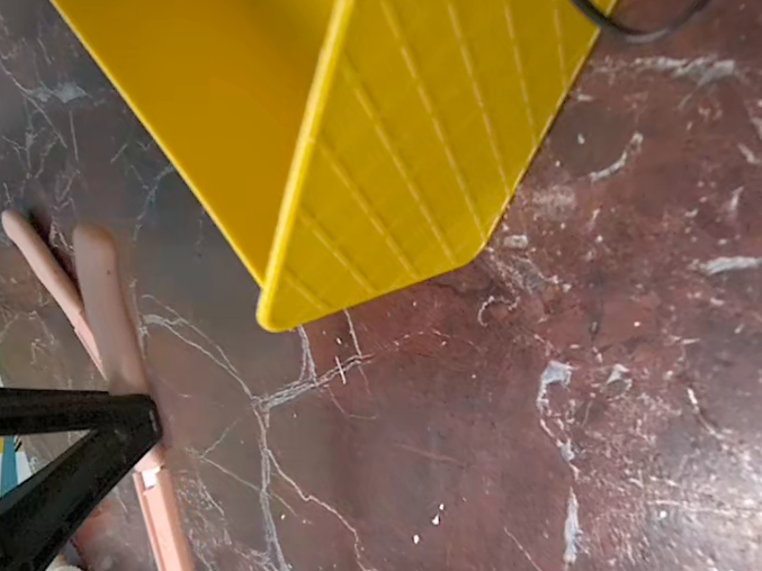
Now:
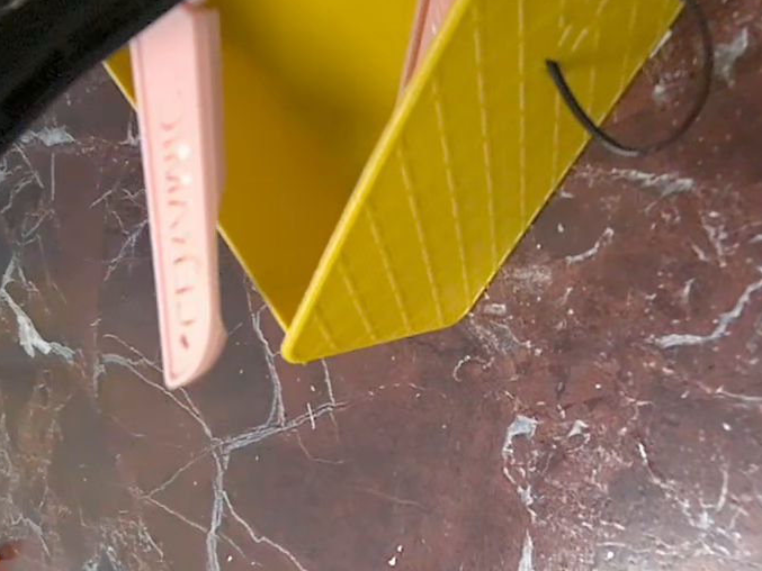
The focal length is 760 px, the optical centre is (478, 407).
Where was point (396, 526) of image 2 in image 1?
[436, 484]
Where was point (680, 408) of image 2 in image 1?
[734, 345]
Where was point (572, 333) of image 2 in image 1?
[603, 263]
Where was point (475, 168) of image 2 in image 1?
[457, 80]
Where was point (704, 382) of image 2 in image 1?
[761, 313]
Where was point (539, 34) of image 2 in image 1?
out of view
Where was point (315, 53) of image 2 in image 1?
out of view
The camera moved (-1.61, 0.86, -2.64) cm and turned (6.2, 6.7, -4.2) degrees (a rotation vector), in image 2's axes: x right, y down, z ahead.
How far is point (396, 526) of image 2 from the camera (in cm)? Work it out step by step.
Same point in image 1: (436, 484)
Lens distortion: small
Corrected for the turn = (436, 484) rotated by (-6.2, -6.7, 4.2) degrees = (336, 563)
Disparity in x = 336 - 396 = -60 px
Pixels from centre = 336 - 478 = -142 px
Depth = (focal length * move right - pixels from centre * move ahead) / disparity = (760 * (-1.61) - (-142) * (-2.64)) / (-60) = (-1223.6 - 374.88) / (-60) = -1598.48 / (-60) = 26.6 cm
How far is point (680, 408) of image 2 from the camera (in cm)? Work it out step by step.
Same point in image 1: (734, 345)
Lens distortion: small
Corrected for the turn = (734, 345) rotated by (-6.2, -6.7, 4.2) degrees = (639, 443)
Disparity in x = 639 - 680 = -41 px
Pixels from centre = 639 - 478 = 161 px
Depth = (focal length * move right - pixels from centre * move ahead) / disparity = (760 * (-1.61) - 161 * (-2.64)) / (-41) = (-1223.6 - (-425.04)) / (-41) = -798.56 / (-41) = 19.5 cm
